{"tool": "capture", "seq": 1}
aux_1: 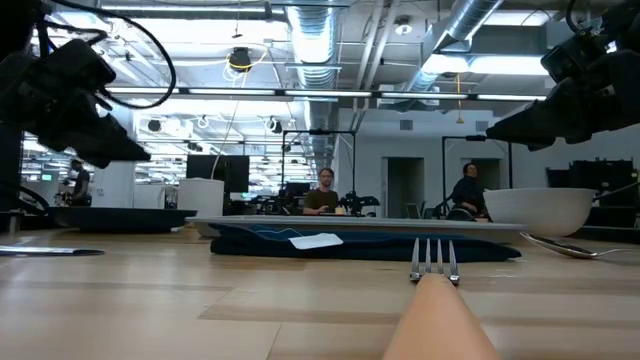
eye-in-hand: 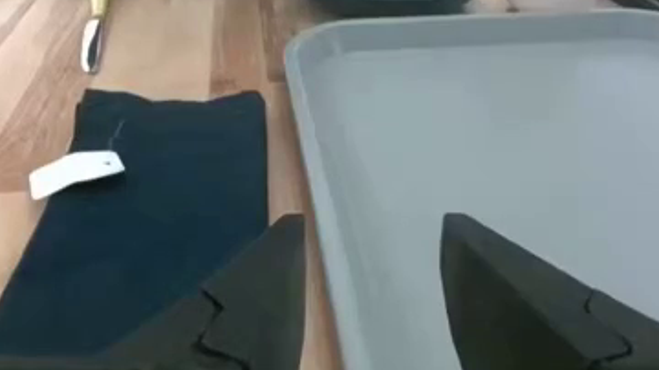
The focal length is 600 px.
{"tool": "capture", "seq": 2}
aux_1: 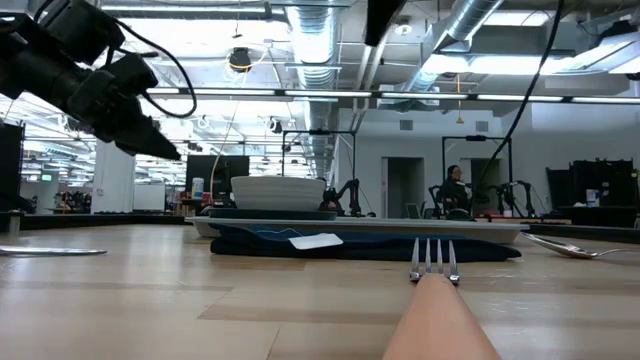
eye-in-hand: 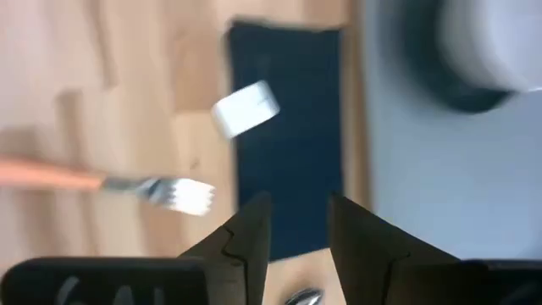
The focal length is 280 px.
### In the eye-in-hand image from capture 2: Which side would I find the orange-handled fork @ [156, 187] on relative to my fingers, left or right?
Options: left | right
left

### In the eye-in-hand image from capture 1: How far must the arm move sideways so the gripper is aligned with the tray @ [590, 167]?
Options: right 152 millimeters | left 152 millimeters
right 152 millimeters

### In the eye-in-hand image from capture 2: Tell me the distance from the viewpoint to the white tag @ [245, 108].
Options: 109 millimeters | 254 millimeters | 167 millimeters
254 millimeters

